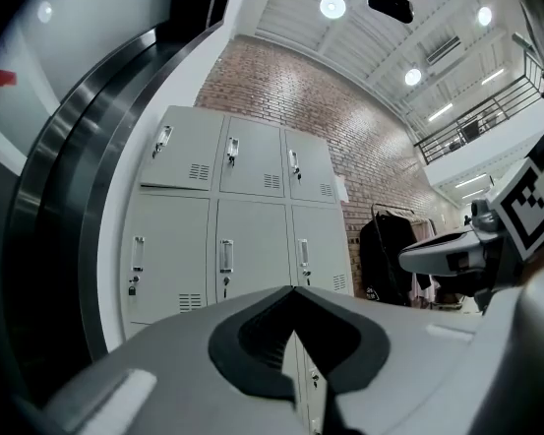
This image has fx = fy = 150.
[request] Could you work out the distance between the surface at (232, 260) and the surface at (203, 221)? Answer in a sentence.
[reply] The actual distance between the surface at (232, 260) and the surface at (203, 221) is close to 16.3 cm.
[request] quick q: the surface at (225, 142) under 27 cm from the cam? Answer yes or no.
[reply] no
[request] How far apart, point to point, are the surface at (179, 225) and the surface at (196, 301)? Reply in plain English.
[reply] Straight-line distance, the surface at (179, 225) to the surface at (196, 301): 24.6 cm.
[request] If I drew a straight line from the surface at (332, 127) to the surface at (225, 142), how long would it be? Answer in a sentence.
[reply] A straight line from the surface at (332, 127) to the surface at (225, 142) would be 161.8 cm long.
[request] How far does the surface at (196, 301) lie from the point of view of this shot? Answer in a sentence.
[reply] In camera coordinates, the surface at (196, 301) has a depth of 40.9 cm.
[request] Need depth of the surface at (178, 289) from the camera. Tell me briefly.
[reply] The surface at (178, 289) sits 40.2 cm from the camera.
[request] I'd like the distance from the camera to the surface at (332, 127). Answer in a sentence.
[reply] Seen from the camera, the surface at (332, 127) lies at a depth of 160.8 cm.
